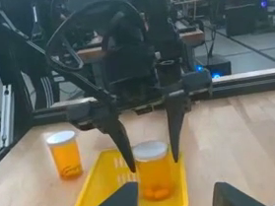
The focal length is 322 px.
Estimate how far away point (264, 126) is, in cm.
55.9
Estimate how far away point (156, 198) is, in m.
0.401
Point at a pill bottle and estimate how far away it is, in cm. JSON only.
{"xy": [156, 172], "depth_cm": 38.7}
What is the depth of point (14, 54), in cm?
70.0
